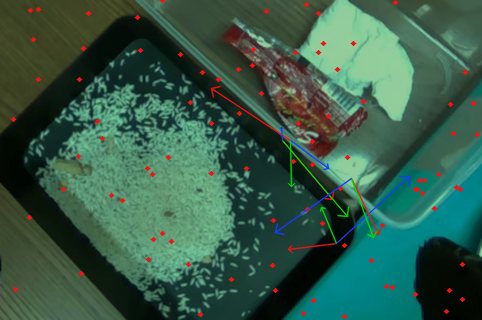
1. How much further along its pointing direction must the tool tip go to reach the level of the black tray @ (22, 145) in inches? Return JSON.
{"value_in": 10.9}
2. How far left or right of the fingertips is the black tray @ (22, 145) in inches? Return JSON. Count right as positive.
{"right_in": -6.9}
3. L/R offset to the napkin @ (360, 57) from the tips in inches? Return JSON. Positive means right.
{"right_in": 5.0}
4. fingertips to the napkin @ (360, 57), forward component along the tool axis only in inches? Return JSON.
{"value_in": 10.9}
